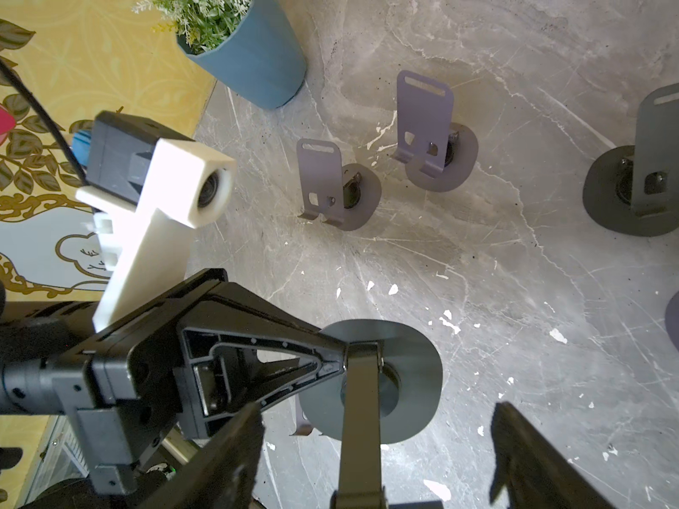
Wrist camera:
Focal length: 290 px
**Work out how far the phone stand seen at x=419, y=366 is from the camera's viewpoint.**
15.7cm

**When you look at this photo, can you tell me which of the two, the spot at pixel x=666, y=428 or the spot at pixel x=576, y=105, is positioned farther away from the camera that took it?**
the spot at pixel x=576, y=105

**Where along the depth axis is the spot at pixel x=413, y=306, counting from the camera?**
31.4cm

